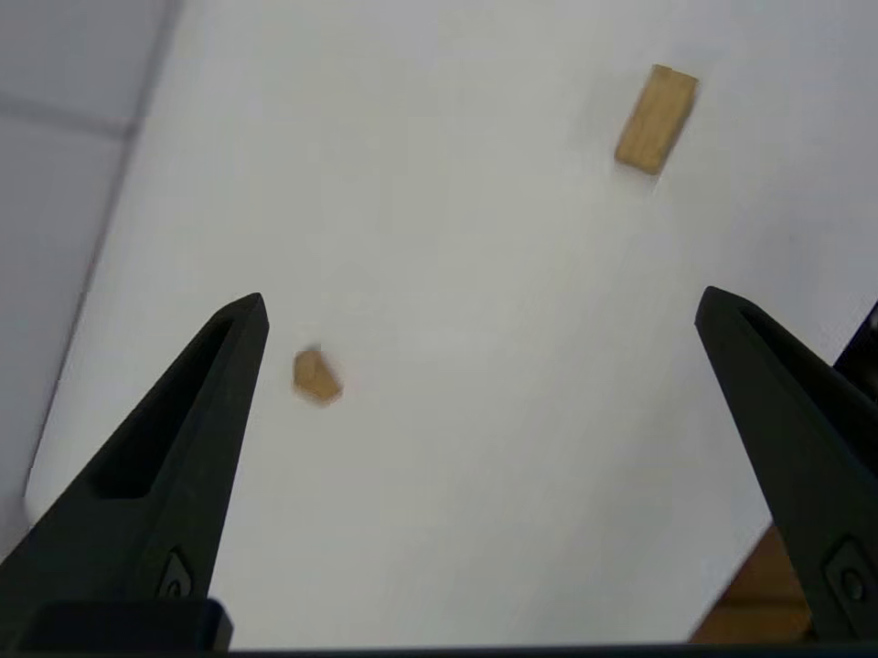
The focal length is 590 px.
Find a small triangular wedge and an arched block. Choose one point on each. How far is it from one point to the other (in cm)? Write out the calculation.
Small triangular wedge: pixel (316, 375), depth ≈ 49.2 cm
Arched block: pixel (657, 120), depth ≈ 36.4 cm
Offset in the image plane ≈ 29.1 cm
Depth offset = 49.2 - 36.4 = 12.8 cm
Straight-line distance = √(offset in the image plane² + depth offset²) = √(29.1² + 12.8²) = 31.8 cm
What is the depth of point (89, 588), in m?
0.06
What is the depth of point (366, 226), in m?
0.47
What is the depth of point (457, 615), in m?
0.49
